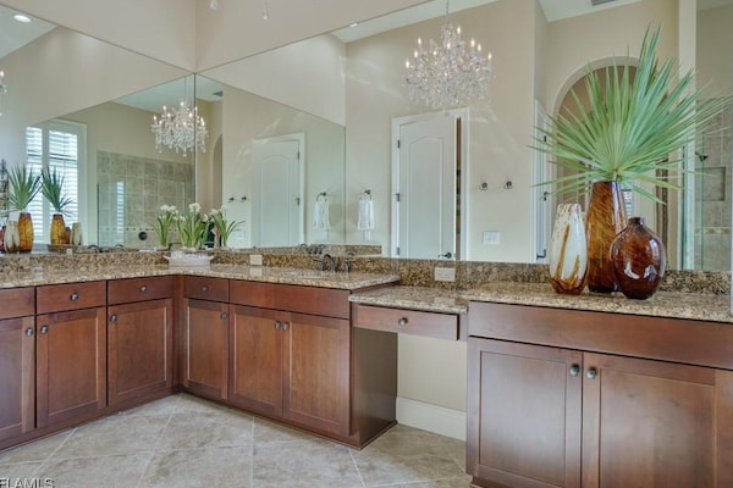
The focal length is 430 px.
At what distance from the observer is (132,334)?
2.71 m

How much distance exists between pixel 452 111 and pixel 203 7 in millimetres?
2516

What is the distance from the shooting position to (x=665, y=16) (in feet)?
6.20

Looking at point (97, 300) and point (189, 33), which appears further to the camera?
point (189, 33)

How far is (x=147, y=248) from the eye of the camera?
133 inches

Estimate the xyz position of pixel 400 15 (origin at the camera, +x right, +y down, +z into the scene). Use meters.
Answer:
(0.21, -1.43, 2.69)

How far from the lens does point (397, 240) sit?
2.65 meters

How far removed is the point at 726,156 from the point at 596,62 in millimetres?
671

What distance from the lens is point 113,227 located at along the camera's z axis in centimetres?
318

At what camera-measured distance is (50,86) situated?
9.14 feet

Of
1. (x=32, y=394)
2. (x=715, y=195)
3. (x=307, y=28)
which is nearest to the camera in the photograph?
(x=715, y=195)

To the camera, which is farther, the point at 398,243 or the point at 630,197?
the point at 398,243

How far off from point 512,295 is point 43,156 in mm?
2931

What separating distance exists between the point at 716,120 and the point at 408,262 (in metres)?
1.55

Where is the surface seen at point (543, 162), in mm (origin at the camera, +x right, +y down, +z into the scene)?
(872, -403, 2152)

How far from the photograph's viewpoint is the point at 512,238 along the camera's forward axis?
2243 millimetres

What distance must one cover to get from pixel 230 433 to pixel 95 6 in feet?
9.85

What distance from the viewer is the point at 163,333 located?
9.49 feet

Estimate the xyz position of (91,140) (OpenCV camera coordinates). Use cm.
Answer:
(-194, -73, 302)

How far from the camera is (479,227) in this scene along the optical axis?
2350mm

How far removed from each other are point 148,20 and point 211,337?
8.13ft

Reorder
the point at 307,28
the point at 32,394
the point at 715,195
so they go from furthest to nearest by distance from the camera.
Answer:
1. the point at 307,28
2. the point at 32,394
3. the point at 715,195
